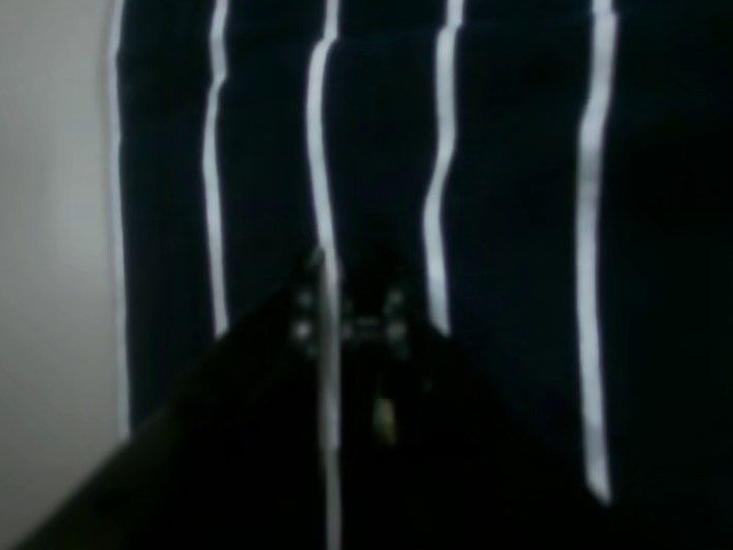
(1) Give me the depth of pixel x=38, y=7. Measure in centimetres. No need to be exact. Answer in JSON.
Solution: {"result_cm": 14}
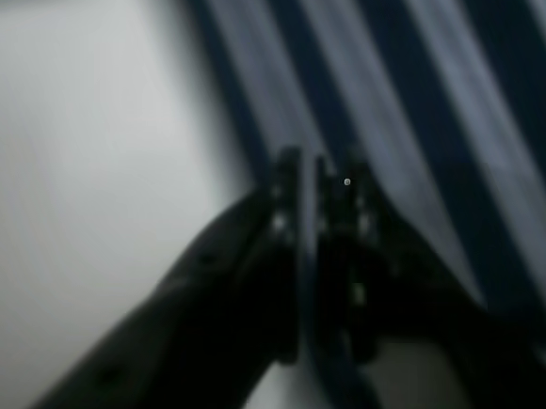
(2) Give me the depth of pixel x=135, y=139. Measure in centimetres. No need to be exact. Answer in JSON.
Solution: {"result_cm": 19}
